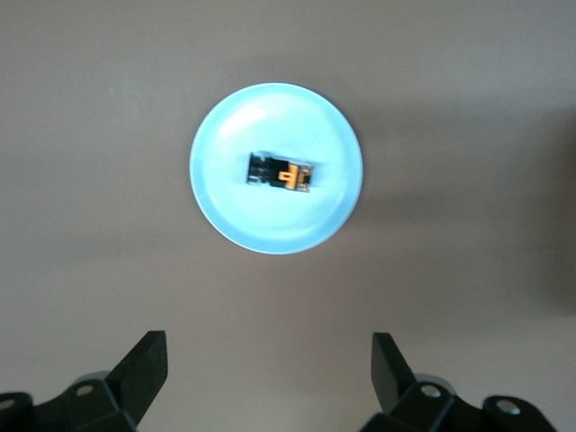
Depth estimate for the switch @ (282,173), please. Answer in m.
0.356 metres.
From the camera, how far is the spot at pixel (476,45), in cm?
35.0 centimetres.
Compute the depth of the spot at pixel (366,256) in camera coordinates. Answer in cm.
42.0 centimetres.
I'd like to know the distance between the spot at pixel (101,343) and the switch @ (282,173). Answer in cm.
34.8 centimetres.
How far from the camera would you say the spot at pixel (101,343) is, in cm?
47.0 centimetres.
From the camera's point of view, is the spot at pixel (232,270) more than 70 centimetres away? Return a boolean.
False
